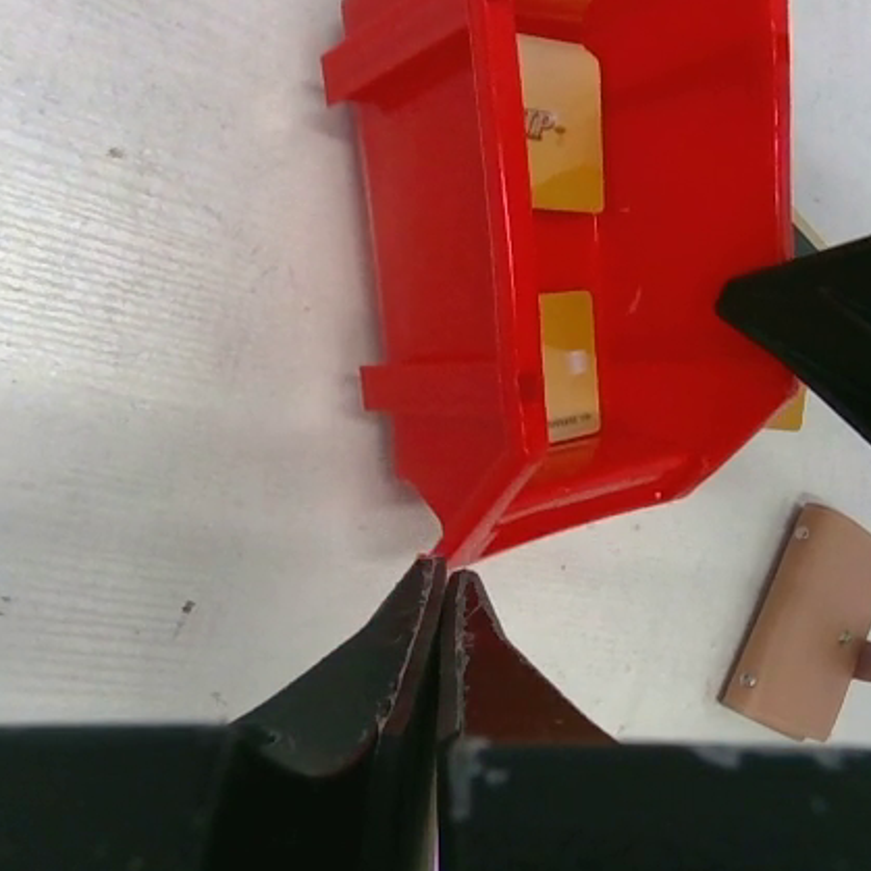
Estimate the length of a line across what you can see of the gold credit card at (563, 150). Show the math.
Actual size ≈ 5.6 cm
Opposite edges: (559, 43), (566, 211)
Apparent size = sqrt((566 - 559)^2 + (211 - 43)^2) = 168 px
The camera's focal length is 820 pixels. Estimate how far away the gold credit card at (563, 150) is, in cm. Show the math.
Distance = focal length * actual size / apparent size = 820 * 5.6 / 168 = 27.3 cm
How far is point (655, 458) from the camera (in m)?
0.28
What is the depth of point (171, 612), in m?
0.25
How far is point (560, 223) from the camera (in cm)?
29.3
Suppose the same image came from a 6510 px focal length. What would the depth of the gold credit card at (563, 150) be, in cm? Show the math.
Distance = focal length * actual size / apparent size = 6510 * 5.6 / 168 = 217.0 cm
